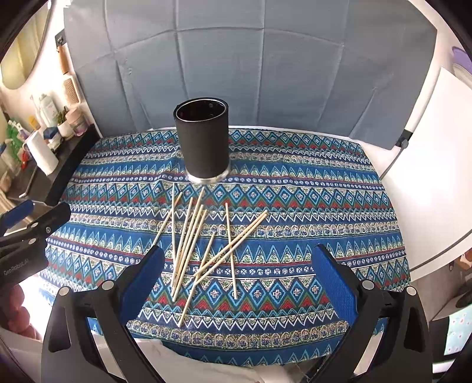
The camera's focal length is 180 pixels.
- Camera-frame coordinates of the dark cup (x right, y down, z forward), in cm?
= (-7.1, -9.6, 34.0)
